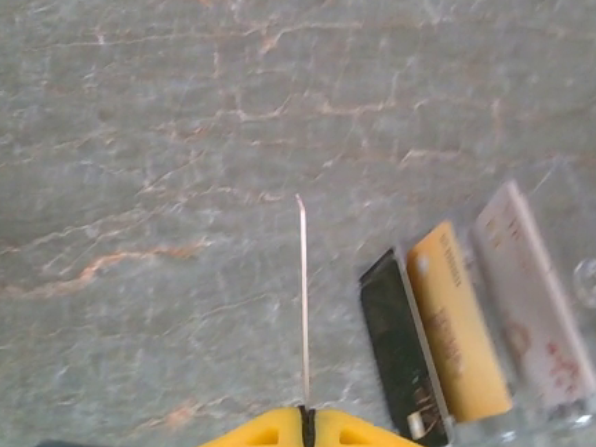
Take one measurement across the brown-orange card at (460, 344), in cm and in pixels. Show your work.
Physical size ~ 8.5 cm
Endpoints: (425, 238), (485, 417)
Size in pixels = sqrt((485 - 425)**2 + (417 - 238)**2) = 189 px
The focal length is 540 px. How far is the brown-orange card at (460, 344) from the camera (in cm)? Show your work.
Distance = focal length * physical size / size in pixels = 540 * 8.5 / 189 = 24.3 cm
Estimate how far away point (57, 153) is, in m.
0.39
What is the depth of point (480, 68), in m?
0.36
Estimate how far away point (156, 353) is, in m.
0.32
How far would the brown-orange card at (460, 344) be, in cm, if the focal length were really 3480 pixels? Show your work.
Distance = focal length * physical size / size in pixels = 3480 * 8.5 / 189 = 156.5 cm
